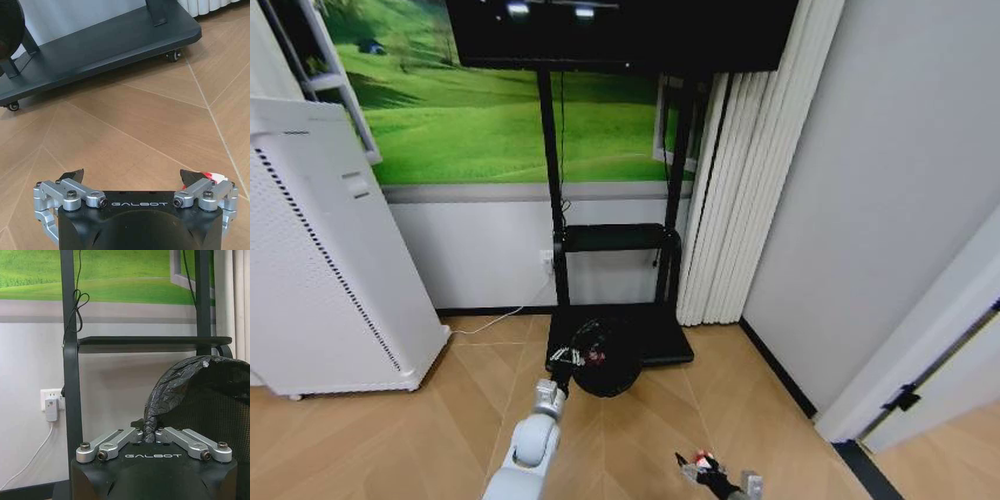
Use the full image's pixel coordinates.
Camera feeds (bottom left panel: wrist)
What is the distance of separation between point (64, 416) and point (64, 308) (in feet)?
1.337

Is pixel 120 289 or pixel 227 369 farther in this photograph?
pixel 120 289

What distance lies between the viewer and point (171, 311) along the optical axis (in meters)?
0.900

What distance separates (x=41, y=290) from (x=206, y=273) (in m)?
0.642

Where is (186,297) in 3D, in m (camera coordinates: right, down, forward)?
(0.276, -0.351, 0.912)

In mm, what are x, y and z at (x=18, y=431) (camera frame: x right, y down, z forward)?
(-405, 216, 795)

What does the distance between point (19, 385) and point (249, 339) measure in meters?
0.923

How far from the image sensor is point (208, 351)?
0.799m

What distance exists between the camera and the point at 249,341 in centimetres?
80.4

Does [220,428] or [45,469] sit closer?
[220,428]

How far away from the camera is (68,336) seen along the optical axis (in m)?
0.681

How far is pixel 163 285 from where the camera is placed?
35.01 inches

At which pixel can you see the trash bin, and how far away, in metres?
[229, 412], 0.290 metres

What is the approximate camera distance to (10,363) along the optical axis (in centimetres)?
78.4

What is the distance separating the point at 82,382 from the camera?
32.84 inches

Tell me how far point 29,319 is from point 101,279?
32.5 centimetres

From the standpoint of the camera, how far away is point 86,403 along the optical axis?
0.838 meters

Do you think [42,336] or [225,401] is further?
[42,336]
